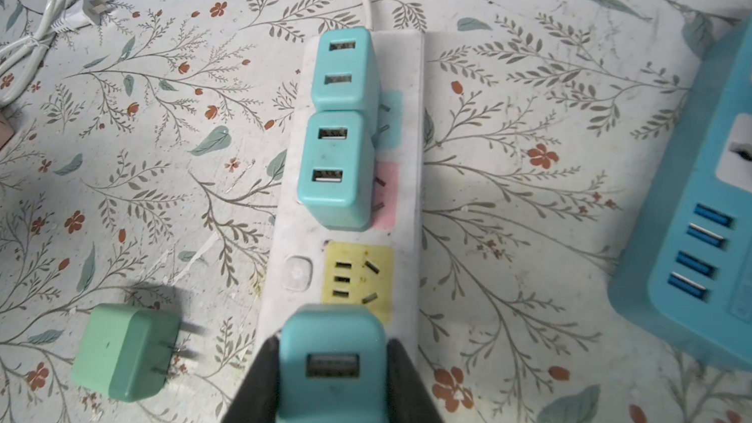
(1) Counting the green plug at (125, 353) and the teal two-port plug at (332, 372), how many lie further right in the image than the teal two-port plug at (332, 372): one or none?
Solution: none
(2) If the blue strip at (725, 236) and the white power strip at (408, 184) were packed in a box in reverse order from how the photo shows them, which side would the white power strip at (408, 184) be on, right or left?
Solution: right
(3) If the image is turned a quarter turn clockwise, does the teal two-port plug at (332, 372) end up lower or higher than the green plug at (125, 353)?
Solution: lower
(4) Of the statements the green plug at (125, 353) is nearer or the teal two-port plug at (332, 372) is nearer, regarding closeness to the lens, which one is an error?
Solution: the green plug is nearer
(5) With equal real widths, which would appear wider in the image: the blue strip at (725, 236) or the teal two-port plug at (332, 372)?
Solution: the teal two-port plug
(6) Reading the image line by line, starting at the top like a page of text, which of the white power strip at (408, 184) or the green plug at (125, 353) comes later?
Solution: the green plug
